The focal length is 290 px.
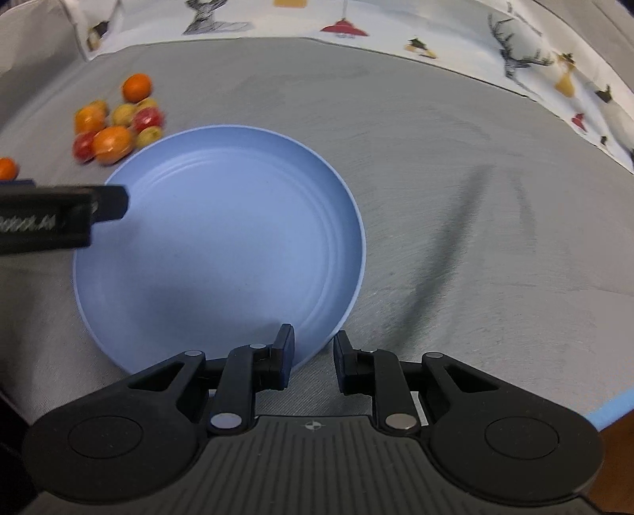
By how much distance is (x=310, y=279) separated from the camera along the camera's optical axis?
0.173 meters

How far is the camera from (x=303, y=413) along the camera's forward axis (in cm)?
15.8

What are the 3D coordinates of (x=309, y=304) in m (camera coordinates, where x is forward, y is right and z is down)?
(0.165, -0.003, 0.022)

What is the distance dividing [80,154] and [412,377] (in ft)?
1.041

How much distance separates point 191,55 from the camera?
32.3cm

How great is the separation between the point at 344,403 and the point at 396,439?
120 millimetres

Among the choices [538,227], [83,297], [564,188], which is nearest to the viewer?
[83,297]

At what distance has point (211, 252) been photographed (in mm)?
179

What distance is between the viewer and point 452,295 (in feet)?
0.666

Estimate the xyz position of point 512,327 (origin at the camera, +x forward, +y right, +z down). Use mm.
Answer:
(198, 159, 50)

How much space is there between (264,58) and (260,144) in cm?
24.2

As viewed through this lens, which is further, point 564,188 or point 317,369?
point 564,188

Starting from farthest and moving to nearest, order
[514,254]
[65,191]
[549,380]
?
[514,254] → [549,380] → [65,191]

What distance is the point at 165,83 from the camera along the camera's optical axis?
0.287m

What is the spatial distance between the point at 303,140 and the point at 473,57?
457 millimetres

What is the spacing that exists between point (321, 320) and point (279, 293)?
0.031 m

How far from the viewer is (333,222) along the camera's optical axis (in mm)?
182

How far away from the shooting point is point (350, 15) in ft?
1.285

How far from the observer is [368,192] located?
0.241 meters

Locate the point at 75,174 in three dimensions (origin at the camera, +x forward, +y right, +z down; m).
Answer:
(0.215, -0.240, -0.092)

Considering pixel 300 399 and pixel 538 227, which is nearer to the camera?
pixel 300 399

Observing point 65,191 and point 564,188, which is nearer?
point 65,191

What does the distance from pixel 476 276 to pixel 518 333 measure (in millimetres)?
62
